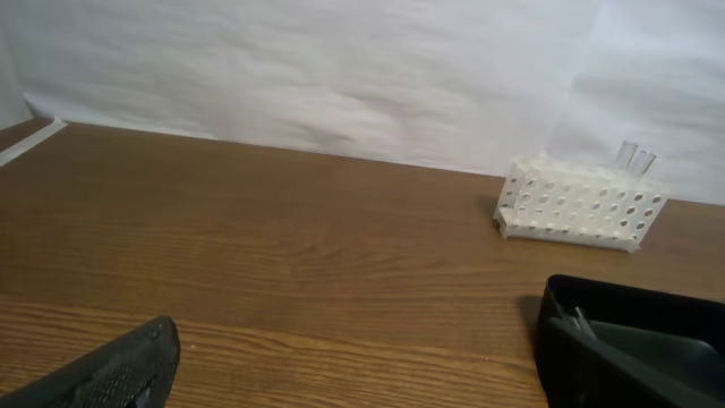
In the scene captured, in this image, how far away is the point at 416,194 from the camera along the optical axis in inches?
21.93

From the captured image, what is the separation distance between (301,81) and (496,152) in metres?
0.347

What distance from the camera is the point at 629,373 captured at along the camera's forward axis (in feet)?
0.216

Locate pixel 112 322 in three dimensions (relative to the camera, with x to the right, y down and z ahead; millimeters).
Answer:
(-201, 97, 302)

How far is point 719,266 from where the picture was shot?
18.61 inches

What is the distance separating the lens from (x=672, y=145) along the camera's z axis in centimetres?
59.8

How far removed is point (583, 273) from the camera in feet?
1.406

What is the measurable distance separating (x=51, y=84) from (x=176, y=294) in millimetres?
540

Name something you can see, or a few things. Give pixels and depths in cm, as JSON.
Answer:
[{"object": "plain white backdrop sheet", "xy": [340, 68], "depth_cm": 57.9}]

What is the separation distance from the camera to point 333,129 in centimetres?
62.8

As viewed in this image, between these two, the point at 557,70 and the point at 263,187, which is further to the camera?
the point at 557,70

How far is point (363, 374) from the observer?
0.285 metres

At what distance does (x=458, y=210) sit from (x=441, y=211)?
0.092 feet

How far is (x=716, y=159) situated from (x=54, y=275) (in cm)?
93.0

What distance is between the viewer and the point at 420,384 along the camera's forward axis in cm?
28.2

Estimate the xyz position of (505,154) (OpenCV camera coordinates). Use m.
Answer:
(0.258, -0.086, 0.626)

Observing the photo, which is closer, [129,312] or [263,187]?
[129,312]

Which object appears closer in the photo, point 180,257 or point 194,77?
point 180,257
